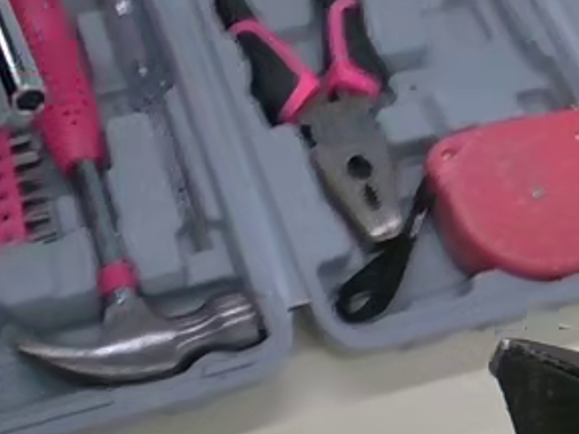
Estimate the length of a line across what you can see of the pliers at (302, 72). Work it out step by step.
Physical span: about 4.6 cm
Edge pixels: (254, 95), (371, 42)
Span in pixels = sqrt((371 - 254)^2 + (95 - 42)^2) = 128 px
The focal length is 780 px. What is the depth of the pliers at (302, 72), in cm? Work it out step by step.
Depth = focal length * physical span / span in pixels = 780 * 4.6 / 128 = 28.0 cm
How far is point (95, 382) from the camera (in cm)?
23.5
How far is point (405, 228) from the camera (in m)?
0.25
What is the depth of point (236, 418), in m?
0.24
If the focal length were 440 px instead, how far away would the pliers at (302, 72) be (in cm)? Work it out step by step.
Depth = focal length * physical span / span in pixels = 440 * 4.6 / 128 = 15.8 cm
